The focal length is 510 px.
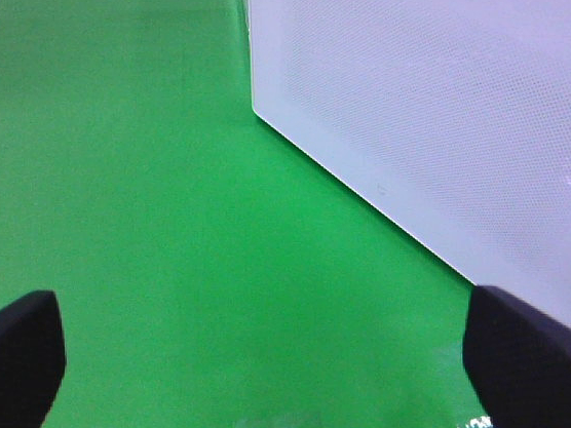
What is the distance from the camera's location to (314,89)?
0.44m

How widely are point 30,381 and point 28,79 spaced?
57.0 centimetres

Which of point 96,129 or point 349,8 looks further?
point 96,129

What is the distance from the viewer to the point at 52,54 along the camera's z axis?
23.98 inches

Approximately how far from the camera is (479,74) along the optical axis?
0.30 m

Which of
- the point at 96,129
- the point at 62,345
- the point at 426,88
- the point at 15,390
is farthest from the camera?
the point at 96,129

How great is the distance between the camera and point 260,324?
403mm

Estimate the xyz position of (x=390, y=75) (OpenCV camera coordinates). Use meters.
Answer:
(0.074, -0.098, 0.358)

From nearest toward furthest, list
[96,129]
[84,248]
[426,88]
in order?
[426,88] < [84,248] < [96,129]

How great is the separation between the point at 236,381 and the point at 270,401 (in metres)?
0.03

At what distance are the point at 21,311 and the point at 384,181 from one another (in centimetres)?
35.9

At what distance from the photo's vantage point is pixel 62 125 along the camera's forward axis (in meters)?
0.53

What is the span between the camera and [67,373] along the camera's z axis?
14.91 inches

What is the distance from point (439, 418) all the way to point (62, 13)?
650 mm

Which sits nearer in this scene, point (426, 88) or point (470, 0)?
point (470, 0)

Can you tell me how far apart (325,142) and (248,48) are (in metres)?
0.22

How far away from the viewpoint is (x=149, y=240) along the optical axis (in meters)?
0.45

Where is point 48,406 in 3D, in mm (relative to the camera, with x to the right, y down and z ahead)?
(-53, 43, 114)

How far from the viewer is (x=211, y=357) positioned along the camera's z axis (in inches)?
15.22

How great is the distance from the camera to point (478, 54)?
29.6 centimetres

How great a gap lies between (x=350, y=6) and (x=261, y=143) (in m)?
0.20

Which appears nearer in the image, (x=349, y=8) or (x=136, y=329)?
(x=349, y=8)

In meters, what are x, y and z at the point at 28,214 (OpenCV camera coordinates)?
(-0.237, 0.000, 0.463)
